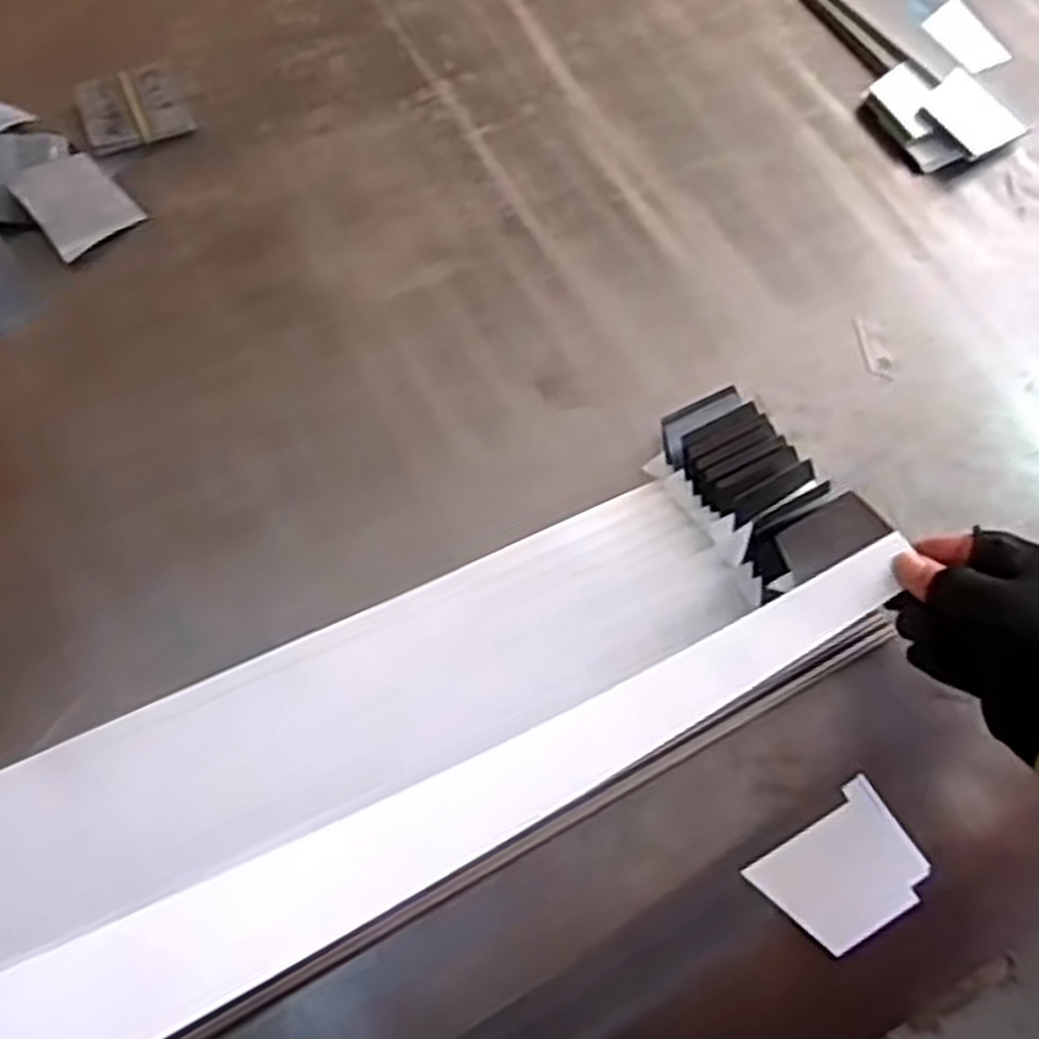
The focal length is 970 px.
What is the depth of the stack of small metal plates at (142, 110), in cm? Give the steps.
Edges: (81, 123), (185, 94)
Real size: about 7.8 cm
Size in pixels = sqrt((185 - 81)^2 + (123 - 94)^2) = 108 px
Distance from the camera = focal length * real size / size in pixels = 970 * 7.8 / 108 = 70.1 cm
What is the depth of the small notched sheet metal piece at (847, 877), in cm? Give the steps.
Edges: (790, 919), (903, 827)
Real size: about 7.9 cm
Size in pixels = sqrt((903 - 790)^2 + (919 - 827)^2) = 146 px
Distance from the camera = focal length * real size / size in pixels = 970 * 7.9 / 146 = 52.5 cm
